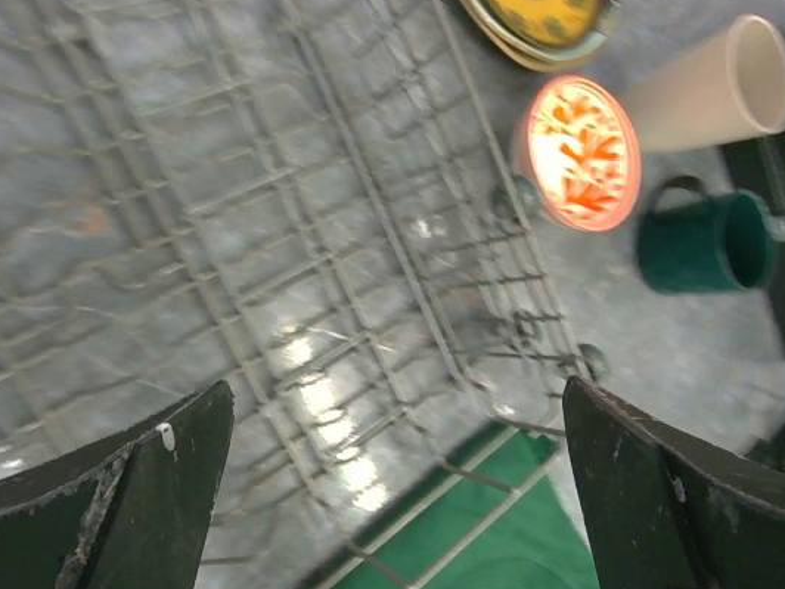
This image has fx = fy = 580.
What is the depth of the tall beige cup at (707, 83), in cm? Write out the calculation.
Real size ≈ 7.6 cm
Endpoints: (693, 49), (732, 140)
Apparent size = sqrt((732 - 693)^2 + (140 - 49)^2) = 99 px
Depth = focal length * real size / apparent size = 580 * 7.6 / 99 = 44.5 cm
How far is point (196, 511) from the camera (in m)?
0.12
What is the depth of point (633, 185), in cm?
45.7
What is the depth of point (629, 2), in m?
0.55
